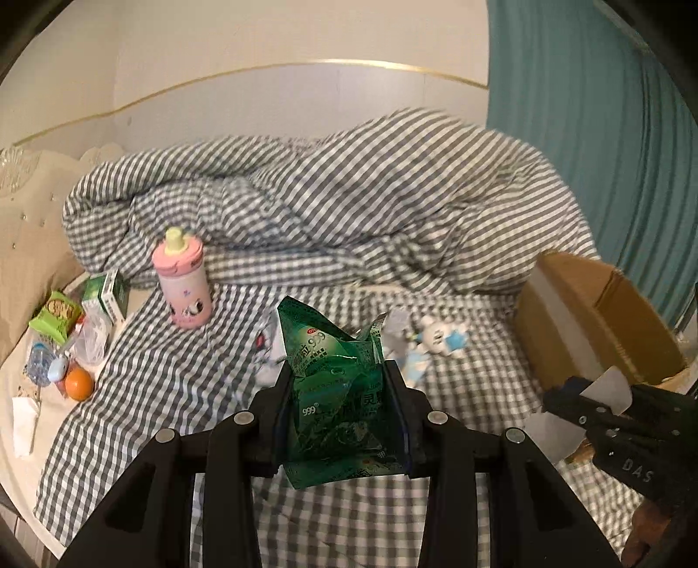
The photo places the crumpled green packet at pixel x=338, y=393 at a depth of 9.5 cm.
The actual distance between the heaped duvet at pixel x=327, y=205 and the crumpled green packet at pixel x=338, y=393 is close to 35.9 cm.
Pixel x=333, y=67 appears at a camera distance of 86.3 cm.
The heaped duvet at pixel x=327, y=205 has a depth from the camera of 40.4 cm.
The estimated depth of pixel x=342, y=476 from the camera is 9.7 cm.
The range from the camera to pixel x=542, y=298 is 30.2 cm.
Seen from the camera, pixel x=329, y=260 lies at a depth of 47.0 cm.
